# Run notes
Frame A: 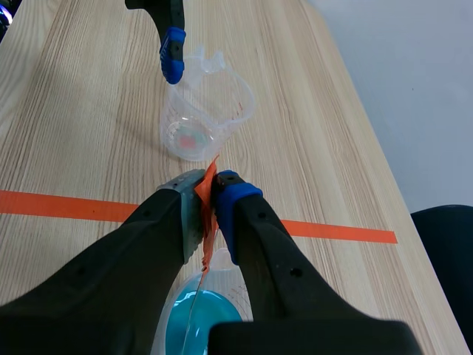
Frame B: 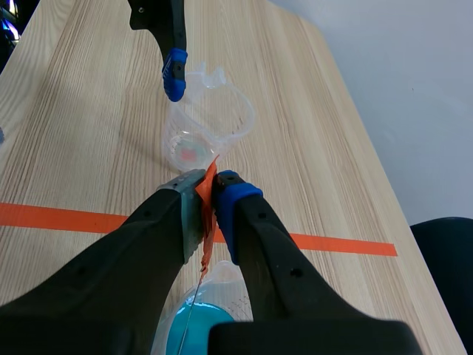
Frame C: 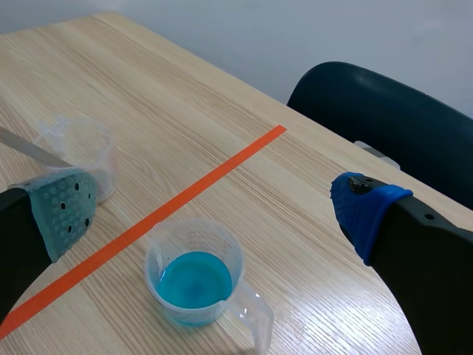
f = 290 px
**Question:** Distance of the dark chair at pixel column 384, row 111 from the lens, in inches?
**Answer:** 22.7

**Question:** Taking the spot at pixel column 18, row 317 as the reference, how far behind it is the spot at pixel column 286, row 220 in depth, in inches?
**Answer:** 4.6

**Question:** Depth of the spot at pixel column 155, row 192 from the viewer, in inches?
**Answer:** 16.7

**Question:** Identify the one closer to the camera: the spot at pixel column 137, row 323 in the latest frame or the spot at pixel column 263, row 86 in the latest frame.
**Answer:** spot at pixel column 137, row 323 in the latest frame

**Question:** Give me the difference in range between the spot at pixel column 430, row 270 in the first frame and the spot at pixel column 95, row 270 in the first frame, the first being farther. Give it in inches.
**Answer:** 14.9

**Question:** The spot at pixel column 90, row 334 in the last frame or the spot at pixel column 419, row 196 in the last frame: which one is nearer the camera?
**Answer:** spot at pixel column 90, row 334 in the last frame

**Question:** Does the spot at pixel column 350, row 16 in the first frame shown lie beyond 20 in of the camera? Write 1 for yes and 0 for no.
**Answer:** 1

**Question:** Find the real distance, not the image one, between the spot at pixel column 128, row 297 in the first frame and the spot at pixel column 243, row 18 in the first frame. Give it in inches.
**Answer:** 24.2

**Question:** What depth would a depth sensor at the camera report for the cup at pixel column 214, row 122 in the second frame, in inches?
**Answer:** 16.1

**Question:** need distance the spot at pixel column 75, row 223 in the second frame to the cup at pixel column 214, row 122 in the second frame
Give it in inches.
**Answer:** 8.7

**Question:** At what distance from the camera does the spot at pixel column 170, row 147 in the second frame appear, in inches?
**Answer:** 13.2

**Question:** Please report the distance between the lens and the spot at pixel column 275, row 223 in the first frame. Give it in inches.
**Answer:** 3.5

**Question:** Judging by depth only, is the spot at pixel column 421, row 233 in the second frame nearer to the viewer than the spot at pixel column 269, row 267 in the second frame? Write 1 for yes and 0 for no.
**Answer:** 0

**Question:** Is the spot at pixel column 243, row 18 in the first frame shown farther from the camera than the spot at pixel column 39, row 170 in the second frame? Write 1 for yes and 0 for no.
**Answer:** 1

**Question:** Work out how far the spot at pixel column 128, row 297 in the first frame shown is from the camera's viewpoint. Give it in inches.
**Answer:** 2.8

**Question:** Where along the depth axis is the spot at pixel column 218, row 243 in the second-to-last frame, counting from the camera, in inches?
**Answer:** 12.3

